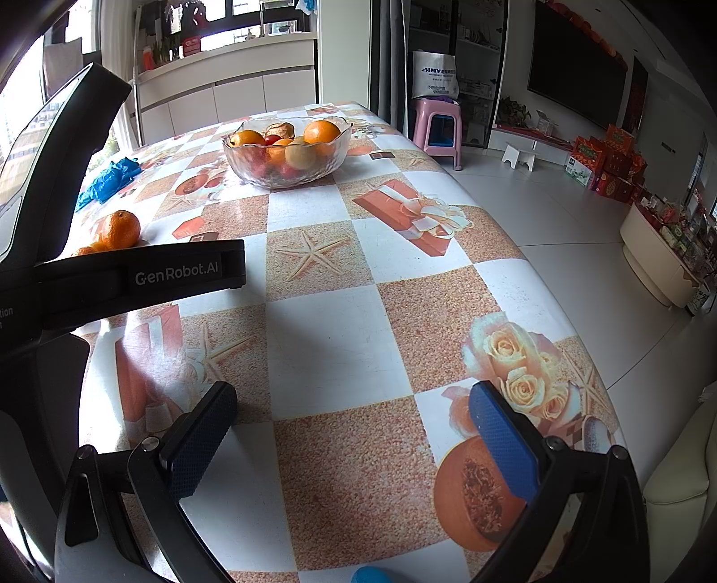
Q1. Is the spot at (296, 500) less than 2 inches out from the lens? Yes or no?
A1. no

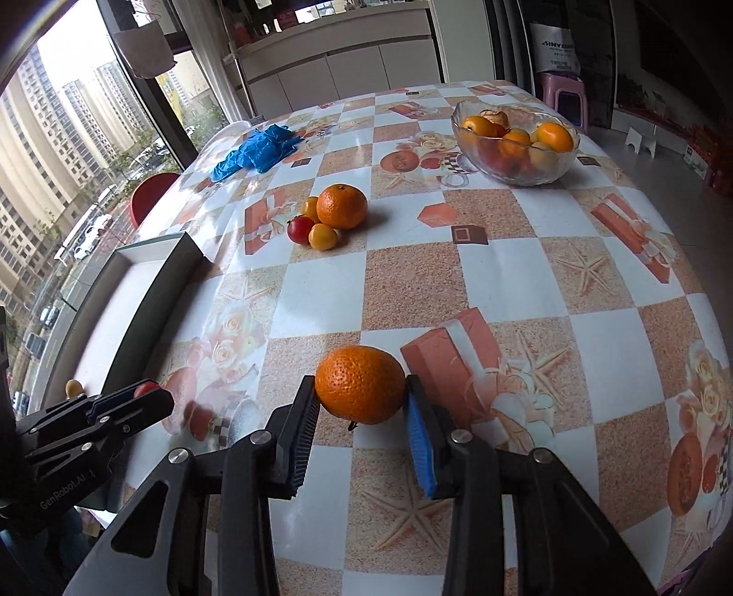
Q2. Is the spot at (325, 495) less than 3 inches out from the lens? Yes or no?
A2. no

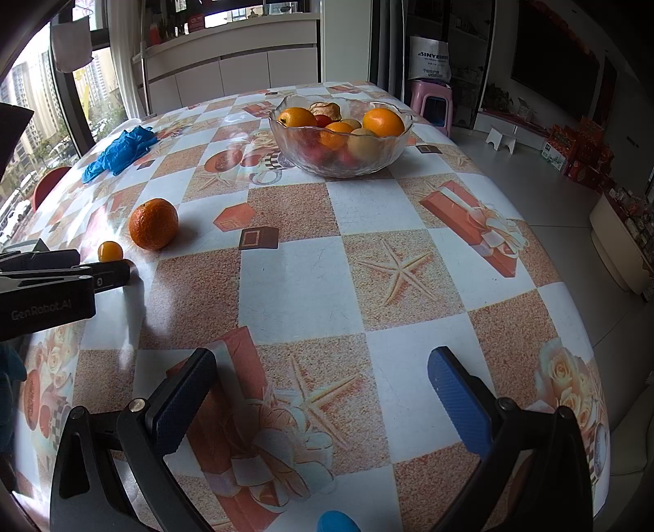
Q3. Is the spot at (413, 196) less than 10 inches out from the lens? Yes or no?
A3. yes

